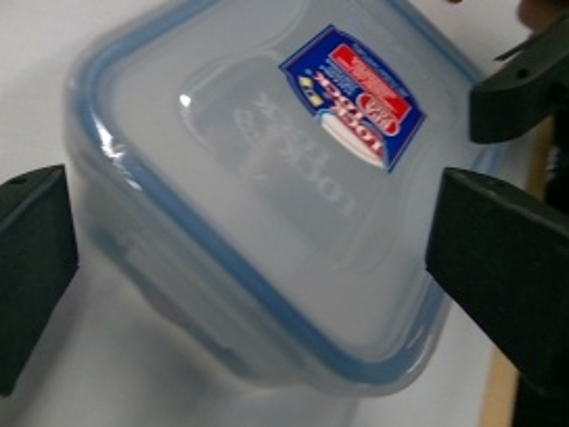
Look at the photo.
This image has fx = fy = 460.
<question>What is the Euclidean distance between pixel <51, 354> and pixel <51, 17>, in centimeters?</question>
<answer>I'd say 11.1 centimeters.</answer>
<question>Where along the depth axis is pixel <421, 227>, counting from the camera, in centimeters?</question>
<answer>Estimated at 11.1 centimeters.</answer>
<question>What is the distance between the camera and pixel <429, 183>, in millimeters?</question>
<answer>I'd say 119 millimeters.</answer>
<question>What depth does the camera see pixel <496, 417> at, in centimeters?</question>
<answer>Its depth is about 17.1 centimeters.</answer>
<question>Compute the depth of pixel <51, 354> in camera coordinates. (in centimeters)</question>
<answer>10.3 centimeters, roughly.</answer>
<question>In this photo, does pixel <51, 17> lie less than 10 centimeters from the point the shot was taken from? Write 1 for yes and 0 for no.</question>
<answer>0</answer>
